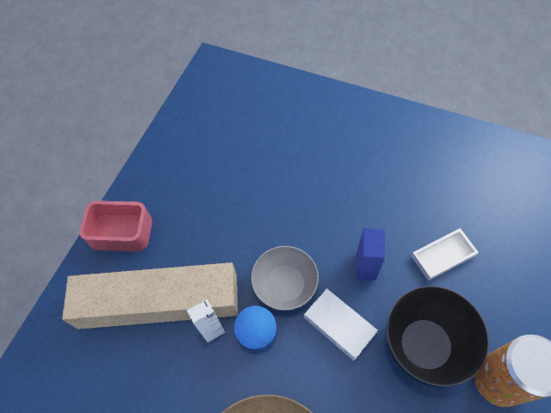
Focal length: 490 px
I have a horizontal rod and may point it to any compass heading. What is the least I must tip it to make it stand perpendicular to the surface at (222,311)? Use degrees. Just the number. 0
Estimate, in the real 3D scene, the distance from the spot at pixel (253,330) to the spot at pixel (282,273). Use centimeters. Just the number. 11.4
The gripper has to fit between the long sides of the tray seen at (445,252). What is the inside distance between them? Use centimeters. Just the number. 3.7
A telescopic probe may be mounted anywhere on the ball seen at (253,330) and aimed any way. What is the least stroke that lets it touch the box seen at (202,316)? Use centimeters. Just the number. 1.6
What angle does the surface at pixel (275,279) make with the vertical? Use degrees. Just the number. 90
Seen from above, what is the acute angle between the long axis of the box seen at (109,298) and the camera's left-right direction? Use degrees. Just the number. 4
